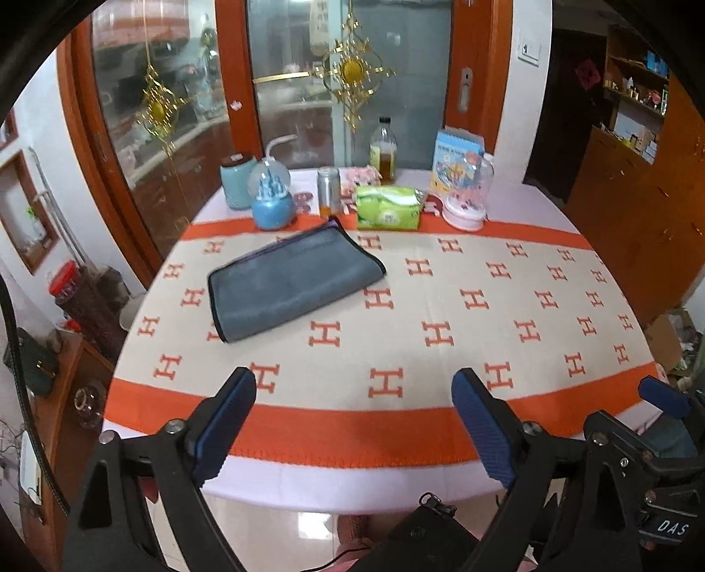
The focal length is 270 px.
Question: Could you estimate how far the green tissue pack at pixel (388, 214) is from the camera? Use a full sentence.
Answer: From the viewpoint of this photo, the green tissue pack at pixel (388, 214) is 54.3 centimeters away.

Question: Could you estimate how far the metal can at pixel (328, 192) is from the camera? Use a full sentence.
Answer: From the viewpoint of this photo, the metal can at pixel (328, 192) is 56.4 centimeters away.

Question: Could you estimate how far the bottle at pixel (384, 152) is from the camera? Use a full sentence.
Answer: From the viewpoint of this photo, the bottle at pixel (384, 152) is 65.1 centimeters away.

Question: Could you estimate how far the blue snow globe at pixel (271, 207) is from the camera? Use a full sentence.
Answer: From the viewpoint of this photo, the blue snow globe at pixel (271, 207) is 54.3 centimeters away.

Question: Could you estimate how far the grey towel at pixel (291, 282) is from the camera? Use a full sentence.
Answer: From the viewpoint of this photo, the grey towel at pixel (291, 282) is 46.1 centimeters away.

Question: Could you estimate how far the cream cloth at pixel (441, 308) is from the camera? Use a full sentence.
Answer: From the viewpoint of this photo, the cream cloth at pixel (441, 308) is 43.8 centimeters away.

